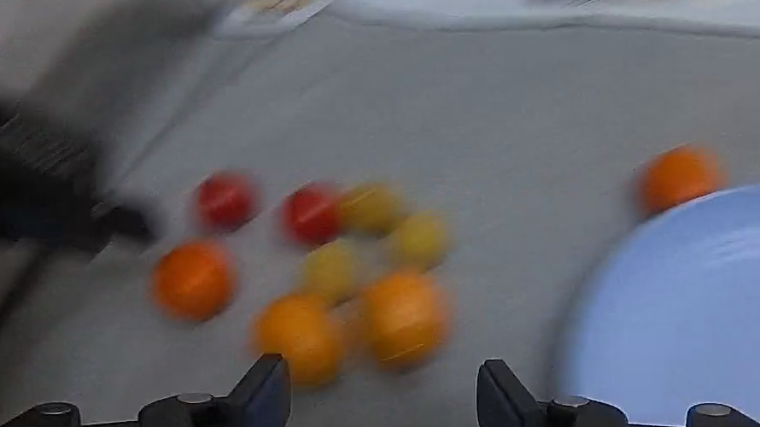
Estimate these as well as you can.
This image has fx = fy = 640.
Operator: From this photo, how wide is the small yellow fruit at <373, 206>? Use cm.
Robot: About 3.2 centimetres.
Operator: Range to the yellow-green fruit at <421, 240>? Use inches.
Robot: About 11.2 inches.
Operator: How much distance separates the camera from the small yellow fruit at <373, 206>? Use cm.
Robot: About 30.3 centimetres.
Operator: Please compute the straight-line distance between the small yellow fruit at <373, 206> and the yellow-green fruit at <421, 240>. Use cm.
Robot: About 3.2 centimetres.
